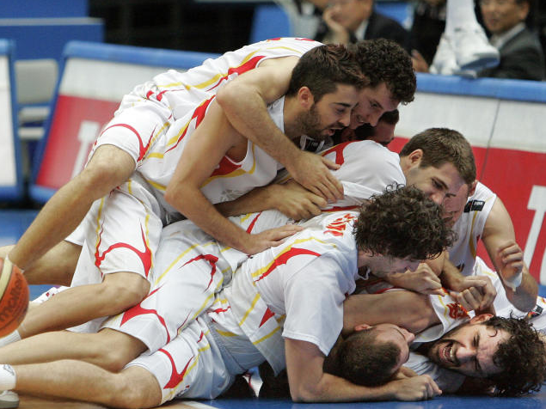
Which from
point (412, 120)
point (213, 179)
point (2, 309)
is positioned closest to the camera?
point (2, 309)

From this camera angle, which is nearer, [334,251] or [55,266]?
[334,251]

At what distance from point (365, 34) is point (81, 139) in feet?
9.05

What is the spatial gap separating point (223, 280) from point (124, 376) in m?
1.38

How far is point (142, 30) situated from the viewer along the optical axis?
3960cm

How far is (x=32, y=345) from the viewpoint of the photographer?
33.4 feet

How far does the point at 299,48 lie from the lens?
11967 mm

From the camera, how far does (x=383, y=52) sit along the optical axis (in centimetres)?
1089

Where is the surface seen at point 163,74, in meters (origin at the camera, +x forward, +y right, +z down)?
(13.37, -0.62, -0.74)

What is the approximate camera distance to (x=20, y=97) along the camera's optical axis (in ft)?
84.7

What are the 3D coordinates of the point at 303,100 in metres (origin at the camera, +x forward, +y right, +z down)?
(11.21, 0.15, -0.50)

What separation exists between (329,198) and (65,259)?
1.76 metres

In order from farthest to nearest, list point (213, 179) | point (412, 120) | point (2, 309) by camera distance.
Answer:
point (412, 120), point (213, 179), point (2, 309)

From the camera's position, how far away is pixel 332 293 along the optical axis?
10.3m

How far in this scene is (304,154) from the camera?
37.3 feet

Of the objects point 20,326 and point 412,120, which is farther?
point 412,120

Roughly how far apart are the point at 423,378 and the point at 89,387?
1737 millimetres

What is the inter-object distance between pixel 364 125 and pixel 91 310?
1.83 m

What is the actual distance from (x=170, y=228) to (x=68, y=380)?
2070 mm

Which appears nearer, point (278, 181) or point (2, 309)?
point (2, 309)

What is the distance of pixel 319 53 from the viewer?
36.5 feet

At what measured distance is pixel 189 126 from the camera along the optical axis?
473 inches

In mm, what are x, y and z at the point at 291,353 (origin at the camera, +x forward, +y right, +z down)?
(10291, 79, 653)
